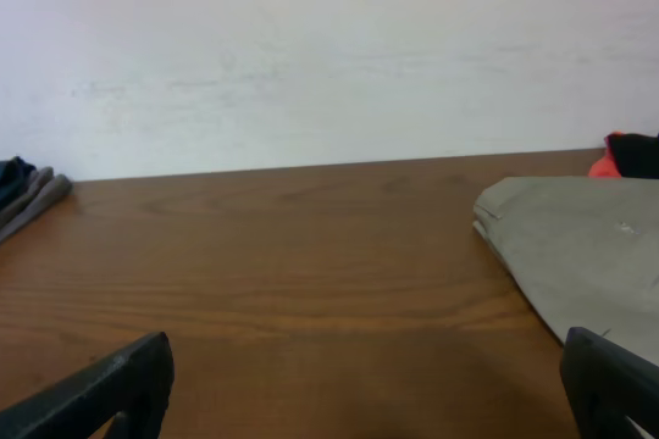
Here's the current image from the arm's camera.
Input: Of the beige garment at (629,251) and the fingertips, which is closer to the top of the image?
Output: The beige garment at (629,251) is nearer the top of the image than the fingertips.
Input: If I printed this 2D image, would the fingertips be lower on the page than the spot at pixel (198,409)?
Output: No.
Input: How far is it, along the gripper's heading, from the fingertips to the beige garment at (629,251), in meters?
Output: Estimated 0.208 meters.
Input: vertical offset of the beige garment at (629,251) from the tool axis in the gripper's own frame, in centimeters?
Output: The gripper should go 8.6 centimeters down.
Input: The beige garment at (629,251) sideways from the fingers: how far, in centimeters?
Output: Around 21.3 centimeters right.
